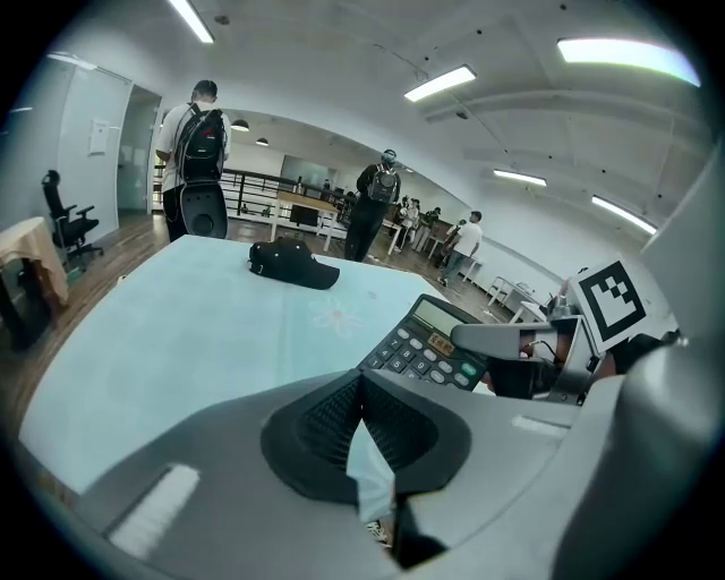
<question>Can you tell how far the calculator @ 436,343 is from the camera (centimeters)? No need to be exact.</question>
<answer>~20 cm</answer>
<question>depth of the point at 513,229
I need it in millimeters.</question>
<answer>~3406 mm</answer>
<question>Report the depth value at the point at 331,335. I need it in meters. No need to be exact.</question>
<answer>~0.35 m</answer>
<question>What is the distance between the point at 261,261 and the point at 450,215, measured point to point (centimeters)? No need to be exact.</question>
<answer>~602 cm</answer>
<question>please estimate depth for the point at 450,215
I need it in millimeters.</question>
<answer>~4988 mm</answer>
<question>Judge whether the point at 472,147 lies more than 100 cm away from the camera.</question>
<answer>yes</answer>
